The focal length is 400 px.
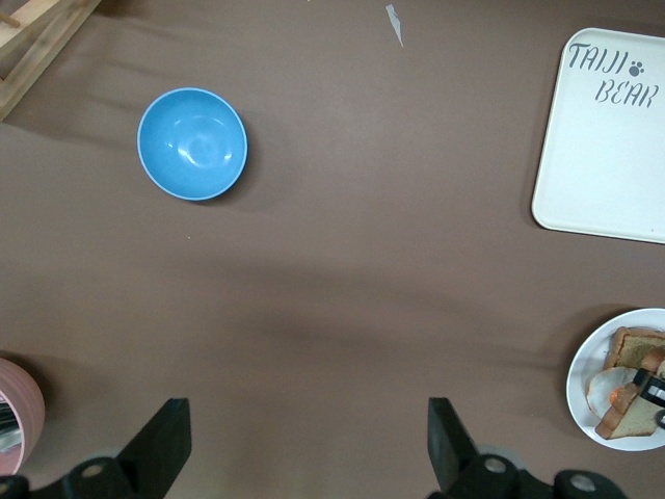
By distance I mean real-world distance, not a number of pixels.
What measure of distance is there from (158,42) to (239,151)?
0.584 feet

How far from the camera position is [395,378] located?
0.605 meters

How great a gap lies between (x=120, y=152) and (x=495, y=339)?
0.596 meters

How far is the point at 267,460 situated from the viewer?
0.624 meters

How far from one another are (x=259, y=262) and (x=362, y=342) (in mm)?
191

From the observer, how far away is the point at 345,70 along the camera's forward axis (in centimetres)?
53.0

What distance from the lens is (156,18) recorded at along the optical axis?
51.5 cm

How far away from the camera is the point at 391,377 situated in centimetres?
60.5

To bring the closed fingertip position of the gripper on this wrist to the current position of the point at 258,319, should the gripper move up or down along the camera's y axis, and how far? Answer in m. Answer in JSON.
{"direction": "down", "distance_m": 0.033}

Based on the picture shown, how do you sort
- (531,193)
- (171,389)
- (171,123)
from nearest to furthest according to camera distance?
(171,123), (531,193), (171,389)

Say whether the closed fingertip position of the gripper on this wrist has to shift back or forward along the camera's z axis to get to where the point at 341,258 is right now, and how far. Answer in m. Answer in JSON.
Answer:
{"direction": "forward", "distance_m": 0.409}

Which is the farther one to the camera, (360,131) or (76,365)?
(76,365)

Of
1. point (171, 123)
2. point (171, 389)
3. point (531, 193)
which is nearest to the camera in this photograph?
point (171, 123)

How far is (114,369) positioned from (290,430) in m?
0.279

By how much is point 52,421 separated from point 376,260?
54.9 cm

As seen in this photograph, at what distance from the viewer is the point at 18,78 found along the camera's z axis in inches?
20.26

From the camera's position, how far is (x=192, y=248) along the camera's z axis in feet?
1.858

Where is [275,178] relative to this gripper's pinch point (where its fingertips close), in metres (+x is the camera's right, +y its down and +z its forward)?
(-0.072, -0.166, 0.388)

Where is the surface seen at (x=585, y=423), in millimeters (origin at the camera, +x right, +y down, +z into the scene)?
(374, 254, 597)

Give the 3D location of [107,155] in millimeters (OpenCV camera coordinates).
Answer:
(-310, -134, 543)

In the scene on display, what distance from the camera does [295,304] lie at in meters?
0.583

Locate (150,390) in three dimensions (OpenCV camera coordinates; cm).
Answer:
(-28.0, 20.5, 60.1)

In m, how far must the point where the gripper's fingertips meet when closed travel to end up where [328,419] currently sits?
0.489

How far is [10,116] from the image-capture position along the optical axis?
53.2cm

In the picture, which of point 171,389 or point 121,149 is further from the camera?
point 171,389

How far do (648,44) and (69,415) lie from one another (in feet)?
3.197
